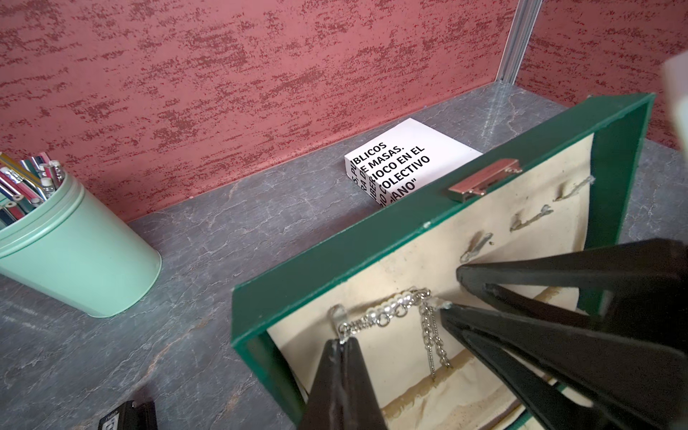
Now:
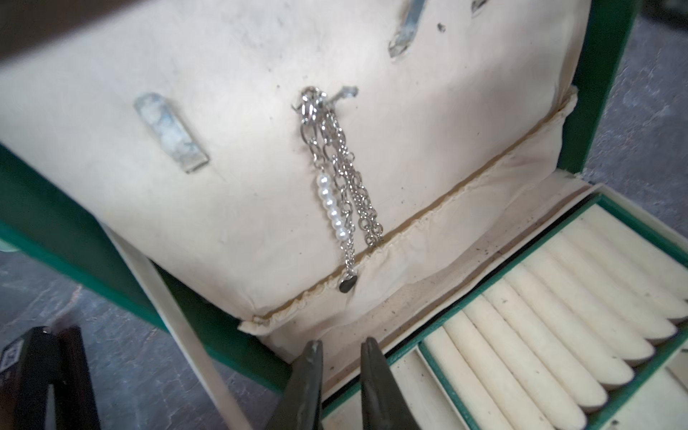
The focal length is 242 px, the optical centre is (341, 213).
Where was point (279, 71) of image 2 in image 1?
[399, 281]
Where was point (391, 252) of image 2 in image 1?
[450, 383]
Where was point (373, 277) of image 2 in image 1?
[436, 402]
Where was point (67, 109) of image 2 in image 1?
[302, 317]
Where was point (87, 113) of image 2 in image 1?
[308, 318]
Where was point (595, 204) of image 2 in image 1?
hidden
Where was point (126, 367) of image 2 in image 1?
out of view
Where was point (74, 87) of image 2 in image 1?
[308, 307]
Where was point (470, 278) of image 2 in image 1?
[512, 407]
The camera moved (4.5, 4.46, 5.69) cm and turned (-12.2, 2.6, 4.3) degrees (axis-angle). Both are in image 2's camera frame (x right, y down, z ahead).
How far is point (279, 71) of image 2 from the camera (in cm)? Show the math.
Same point in image 1: (399, 281)
Lens distortion: small, but non-square pixels can throw off triangulation
Depth by eye: about 7.5 cm
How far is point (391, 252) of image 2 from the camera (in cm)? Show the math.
Same point in image 1: (450, 383)
Lens distortion: small, but non-square pixels can throw off triangulation
Depth by eye: about 12.4 cm
